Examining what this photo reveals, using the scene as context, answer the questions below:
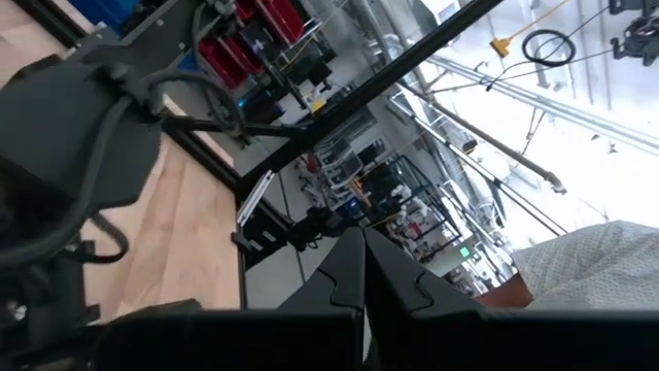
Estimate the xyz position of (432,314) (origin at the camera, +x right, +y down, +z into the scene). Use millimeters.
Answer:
(17, 21, 56)

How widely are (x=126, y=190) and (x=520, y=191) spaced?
14.979 feet

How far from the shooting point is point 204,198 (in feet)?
2.217

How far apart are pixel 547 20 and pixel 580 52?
35.8 centimetres

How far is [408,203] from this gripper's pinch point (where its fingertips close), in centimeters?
434.6

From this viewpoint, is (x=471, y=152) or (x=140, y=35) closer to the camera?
(x=140, y=35)

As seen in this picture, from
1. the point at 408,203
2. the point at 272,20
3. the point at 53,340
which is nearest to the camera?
the point at 53,340

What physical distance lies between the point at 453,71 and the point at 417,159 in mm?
1294

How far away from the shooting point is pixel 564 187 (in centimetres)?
343.9

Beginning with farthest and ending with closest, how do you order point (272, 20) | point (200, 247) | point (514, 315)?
point (272, 20)
point (200, 247)
point (514, 315)

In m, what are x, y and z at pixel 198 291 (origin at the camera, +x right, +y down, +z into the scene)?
(-0.197, 0.150, 0.487)

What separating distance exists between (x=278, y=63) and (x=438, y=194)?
264.5 centimetres

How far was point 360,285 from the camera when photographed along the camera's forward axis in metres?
0.068

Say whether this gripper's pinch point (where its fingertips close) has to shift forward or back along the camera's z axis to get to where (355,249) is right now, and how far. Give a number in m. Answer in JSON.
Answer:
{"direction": "back", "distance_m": 0.022}

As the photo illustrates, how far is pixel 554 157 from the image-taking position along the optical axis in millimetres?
3393

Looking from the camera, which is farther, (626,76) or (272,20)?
(272,20)

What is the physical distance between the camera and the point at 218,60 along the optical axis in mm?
3759

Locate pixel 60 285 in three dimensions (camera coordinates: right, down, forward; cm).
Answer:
(-15.5, 5.5, 18.8)

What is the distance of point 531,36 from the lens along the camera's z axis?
7.539ft

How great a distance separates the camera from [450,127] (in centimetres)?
453.9

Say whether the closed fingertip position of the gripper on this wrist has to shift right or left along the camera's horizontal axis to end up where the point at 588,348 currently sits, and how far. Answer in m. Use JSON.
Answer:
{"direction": "right", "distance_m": 0.018}

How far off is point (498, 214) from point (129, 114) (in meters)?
4.713

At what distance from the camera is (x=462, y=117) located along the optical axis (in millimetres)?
4242

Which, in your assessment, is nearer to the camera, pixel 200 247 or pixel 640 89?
pixel 200 247

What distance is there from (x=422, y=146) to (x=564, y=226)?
1.945 metres

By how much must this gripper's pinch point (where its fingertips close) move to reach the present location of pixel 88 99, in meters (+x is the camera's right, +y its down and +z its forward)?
(-0.125, -0.061, 0.046)

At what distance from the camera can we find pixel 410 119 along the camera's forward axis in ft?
15.554
